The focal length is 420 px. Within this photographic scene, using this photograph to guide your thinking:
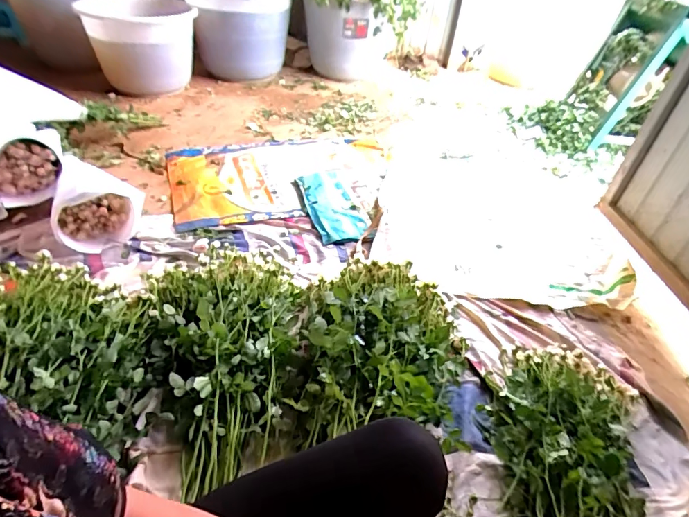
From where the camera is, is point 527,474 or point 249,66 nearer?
point 527,474

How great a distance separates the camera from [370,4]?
84.31 inches

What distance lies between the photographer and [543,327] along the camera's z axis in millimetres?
1177

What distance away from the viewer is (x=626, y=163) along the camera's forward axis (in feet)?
4.905

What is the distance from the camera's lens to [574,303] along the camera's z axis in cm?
125.9

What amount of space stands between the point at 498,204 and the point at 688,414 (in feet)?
2.967

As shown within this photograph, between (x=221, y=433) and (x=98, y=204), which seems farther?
(x=98, y=204)

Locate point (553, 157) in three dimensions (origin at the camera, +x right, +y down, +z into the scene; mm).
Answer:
(1033, -499, 2096)

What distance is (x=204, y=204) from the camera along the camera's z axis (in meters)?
1.414

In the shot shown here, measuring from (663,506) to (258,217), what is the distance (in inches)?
48.33

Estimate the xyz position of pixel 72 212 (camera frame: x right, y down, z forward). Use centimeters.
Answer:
(-74.8, -12.7, 116.6)

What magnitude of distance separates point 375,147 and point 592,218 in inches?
36.87

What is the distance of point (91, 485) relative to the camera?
278mm

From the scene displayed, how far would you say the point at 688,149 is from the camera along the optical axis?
1.291 metres

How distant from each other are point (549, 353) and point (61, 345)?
1.025m

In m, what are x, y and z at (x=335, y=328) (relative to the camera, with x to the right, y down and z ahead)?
(-0.020, 0.146, 0.886)

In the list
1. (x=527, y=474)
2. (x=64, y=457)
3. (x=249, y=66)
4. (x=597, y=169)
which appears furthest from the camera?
(x=249, y=66)

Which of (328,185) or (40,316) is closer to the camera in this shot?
(40,316)

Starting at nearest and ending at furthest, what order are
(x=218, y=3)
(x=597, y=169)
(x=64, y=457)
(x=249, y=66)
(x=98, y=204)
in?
(x=64, y=457), (x=98, y=204), (x=218, y=3), (x=597, y=169), (x=249, y=66)

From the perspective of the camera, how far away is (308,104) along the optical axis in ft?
7.438

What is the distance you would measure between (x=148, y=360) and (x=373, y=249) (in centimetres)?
69.8

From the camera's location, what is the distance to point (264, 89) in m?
2.145

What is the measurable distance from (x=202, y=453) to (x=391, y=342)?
0.423 meters
